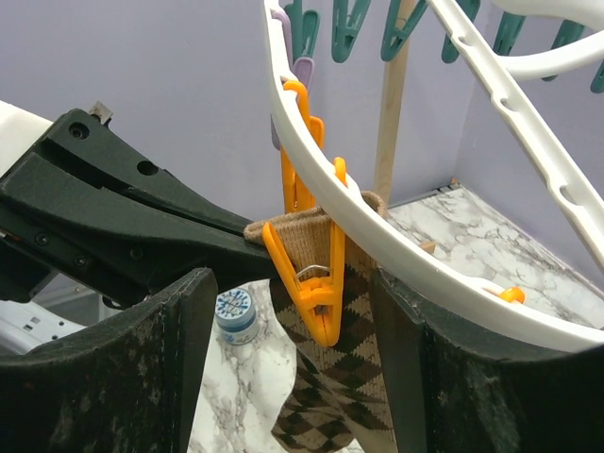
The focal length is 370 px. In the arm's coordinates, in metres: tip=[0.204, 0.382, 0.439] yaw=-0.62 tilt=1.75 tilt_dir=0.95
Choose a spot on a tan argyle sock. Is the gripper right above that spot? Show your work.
Tan argyle sock: pixel (326, 382)
Spot straight below the gripper: (295, 327)
Error right in the picture ≈ 0.015 m
Error up in the picture ≈ -0.005 m
Picture right, in the arm's axes = (cos(yaw), sin(yaw)) = (cos(-0.62), sin(-0.62)) = (0.814, -0.581)
Picture up, in the arm's axes = (-sin(yaw), cos(yaw)) = (0.581, 0.814)
Move = error right * picture right + error up * picture up = 0.015 * (0.814, -0.581) + (-0.005) * (0.581, 0.814) = (0.009, -0.013) m
New position = tip + move = (0.204, 0.382) + (0.009, -0.013) = (0.213, 0.369) m
Distance to move = sqrt(0.009^2 + (-0.013)^2) = 0.016 m
Lined up (within 0.02 m)? 0.016 < 0.02, so yes
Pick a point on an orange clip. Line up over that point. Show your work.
Orange clip: pixel (315, 296)
Spot straight below the gripper: (295, 327)
Error right in the picture ≈ 0.010 m
Error up in the picture ≈ -0.006 m (as if seen from straight overhead; perspective puts the point's pixel above the landing spot)
Picture right, in the arm's axes = (cos(yaw), sin(yaw)) = (cos(-0.62), sin(-0.62)) = (0.814, -0.581)
Picture up, in the arm's axes = (-sin(yaw), cos(yaw)) = (0.581, 0.814)
Move = error right * picture right + error up * picture up = 0.010 * (0.814, -0.581) + (-0.006) * (0.581, 0.814) = (0.005, -0.011) m
New position = tip + move = (0.204, 0.382) + (0.005, -0.011) = (0.209, 0.371) m
Distance to move = sqrt(0.005^2 + (-0.011)^2) = 0.012 m
Already lined up (within 0.02 m)? 0.012 < 0.02, so yes
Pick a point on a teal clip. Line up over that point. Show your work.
Teal clip: pixel (394, 38)
Spot straight below the gripper: (295, 327)
Error right in the picture ≈ 0.089 m
Error up in the picture ≈ 0.265 m
Picture right, in the arm's axes = (cos(yaw), sin(yaw)) = (cos(-0.62), sin(-0.62)) = (0.814, -0.581)
Picture up, in the arm's axes = (-sin(yaw), cos(yaw)) = (0.581, 0.814)
Move = error right * picture right + error up * picture up = 0.089 * (0.814, -0.581) + 0.265 * (0.581, 0.814) = (0.226, 0.164) m
New position = tip + move = (0.204, 0.382) + (0.226, 0.164) = (0.430, 0.546) m
Distance to move = sqrt(0.226^2 + 0.164^2) = 0.279 m
Already lined up (within 0.02 m)? 0.279 >= 0.02, so no
